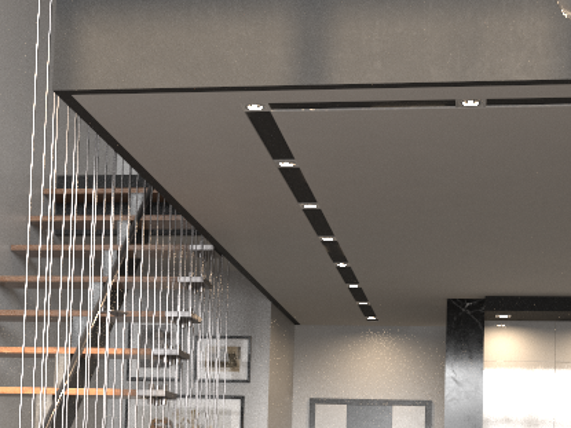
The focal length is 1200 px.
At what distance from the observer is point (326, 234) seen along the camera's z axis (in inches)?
250

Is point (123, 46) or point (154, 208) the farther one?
point (154, 208)

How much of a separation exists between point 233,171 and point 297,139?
56 centimetres

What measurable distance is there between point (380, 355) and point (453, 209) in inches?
161

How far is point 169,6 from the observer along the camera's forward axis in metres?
4.17

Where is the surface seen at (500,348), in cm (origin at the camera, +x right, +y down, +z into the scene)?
(151, 95, 842)

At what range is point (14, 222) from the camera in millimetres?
6958

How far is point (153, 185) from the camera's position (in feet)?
17.7

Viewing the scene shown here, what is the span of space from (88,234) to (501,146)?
361cm

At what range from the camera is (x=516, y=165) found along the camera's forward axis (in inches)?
193

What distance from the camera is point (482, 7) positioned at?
401 cm

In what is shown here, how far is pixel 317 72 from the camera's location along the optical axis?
404cm

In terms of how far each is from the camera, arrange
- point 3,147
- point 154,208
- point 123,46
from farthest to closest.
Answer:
point 154,208 > point 3,147 > point 123,46

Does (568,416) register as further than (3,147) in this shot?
Yes

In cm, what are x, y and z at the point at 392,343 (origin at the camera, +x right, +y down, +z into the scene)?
(86, 104, 961)

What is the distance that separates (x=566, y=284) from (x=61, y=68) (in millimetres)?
4289

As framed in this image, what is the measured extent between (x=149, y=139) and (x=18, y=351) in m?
1.79

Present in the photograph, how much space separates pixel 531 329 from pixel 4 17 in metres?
4.07

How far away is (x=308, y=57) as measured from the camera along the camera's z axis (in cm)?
406

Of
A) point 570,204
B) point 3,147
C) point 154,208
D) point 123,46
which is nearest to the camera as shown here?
point 123,46

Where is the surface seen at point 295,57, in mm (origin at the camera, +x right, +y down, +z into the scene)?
(31, -503, 4067)

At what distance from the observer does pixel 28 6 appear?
7.30m

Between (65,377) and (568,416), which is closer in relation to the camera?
(65,377)
